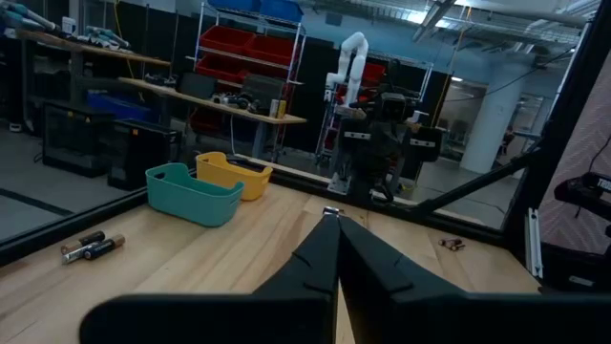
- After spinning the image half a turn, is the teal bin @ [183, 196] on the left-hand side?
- No
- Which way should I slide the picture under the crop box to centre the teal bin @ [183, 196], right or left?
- Right
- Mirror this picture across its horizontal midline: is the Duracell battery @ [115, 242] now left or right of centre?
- Left
